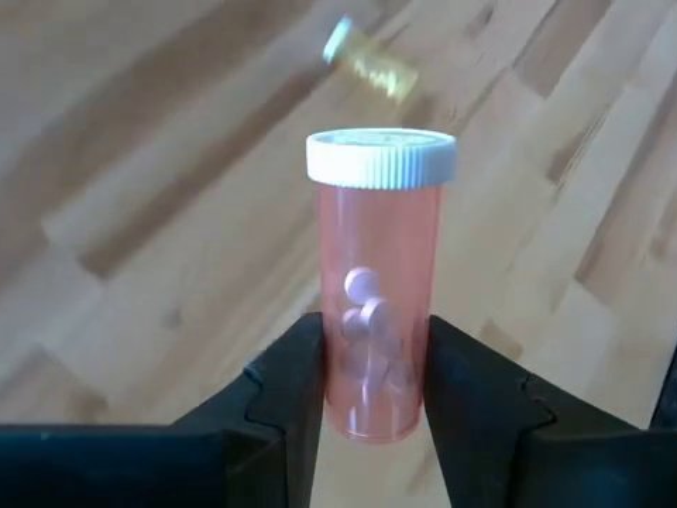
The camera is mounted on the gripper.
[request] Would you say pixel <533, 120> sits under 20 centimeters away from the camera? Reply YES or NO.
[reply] NO
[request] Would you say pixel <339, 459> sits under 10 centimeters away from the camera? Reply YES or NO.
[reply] NO
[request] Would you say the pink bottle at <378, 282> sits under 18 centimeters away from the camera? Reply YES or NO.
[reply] YES
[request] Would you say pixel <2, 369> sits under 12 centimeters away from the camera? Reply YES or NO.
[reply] NO
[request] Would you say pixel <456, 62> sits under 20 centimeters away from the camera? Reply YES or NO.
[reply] NO
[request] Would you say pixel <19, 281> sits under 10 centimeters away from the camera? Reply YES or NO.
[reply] NO
